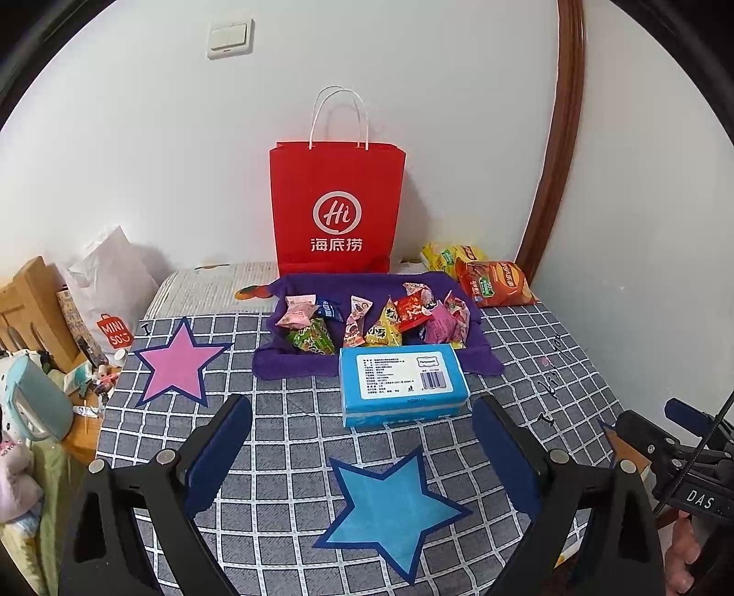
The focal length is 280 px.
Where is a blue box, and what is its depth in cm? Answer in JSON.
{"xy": [403, 383], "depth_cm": 32.5}
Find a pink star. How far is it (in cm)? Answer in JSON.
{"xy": [177, 365], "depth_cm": 37.2}
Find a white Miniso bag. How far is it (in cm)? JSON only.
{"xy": [128, 284], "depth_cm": 44.1}
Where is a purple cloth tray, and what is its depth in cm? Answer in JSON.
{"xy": [276, 361], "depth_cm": 36.7}
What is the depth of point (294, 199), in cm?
43.3
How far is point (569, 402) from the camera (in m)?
0.367
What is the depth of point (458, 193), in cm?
60.4
